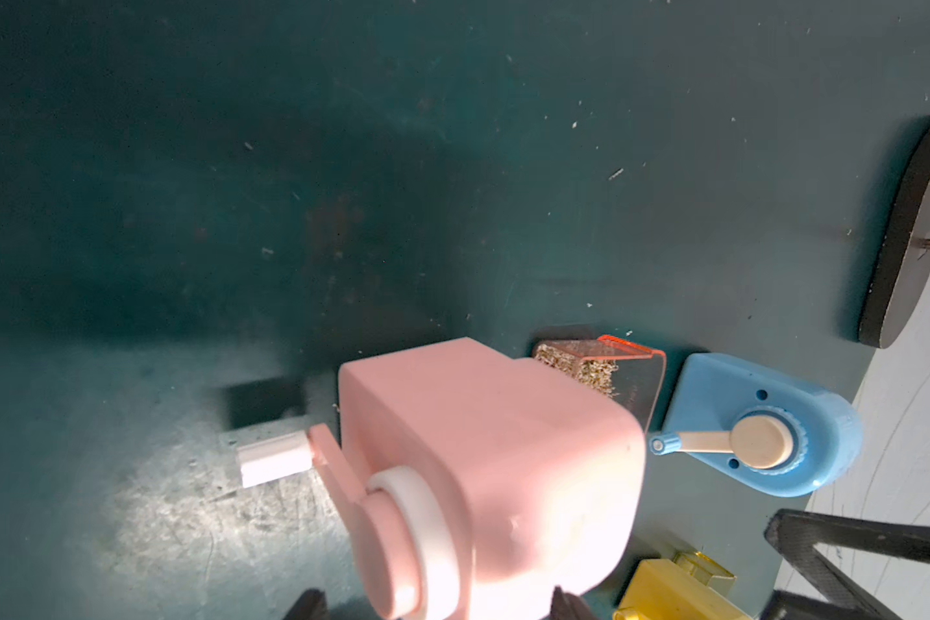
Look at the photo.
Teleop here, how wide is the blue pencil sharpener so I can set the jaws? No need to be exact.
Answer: 2 in
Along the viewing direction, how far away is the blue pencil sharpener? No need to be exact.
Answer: 9 in
